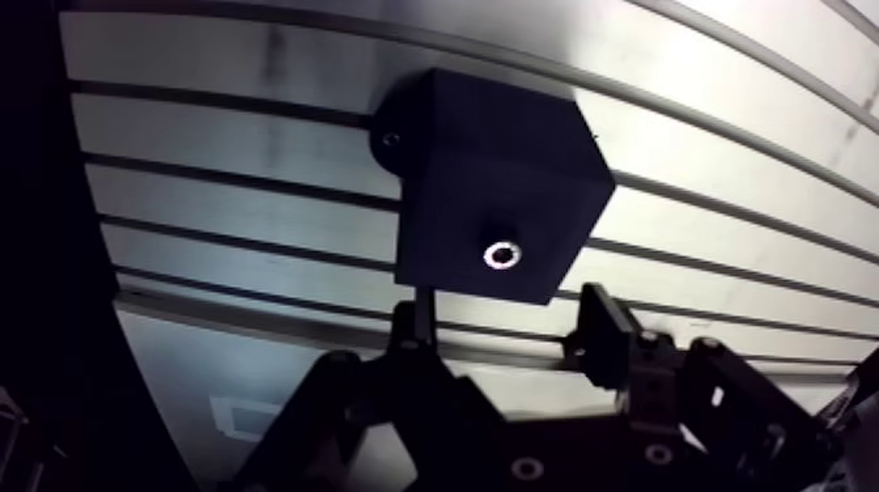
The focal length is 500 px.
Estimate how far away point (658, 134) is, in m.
0.243
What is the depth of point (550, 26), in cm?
20.6
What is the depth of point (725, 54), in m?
0.206
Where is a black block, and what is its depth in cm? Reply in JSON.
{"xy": [487, 145], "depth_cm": 18.5}
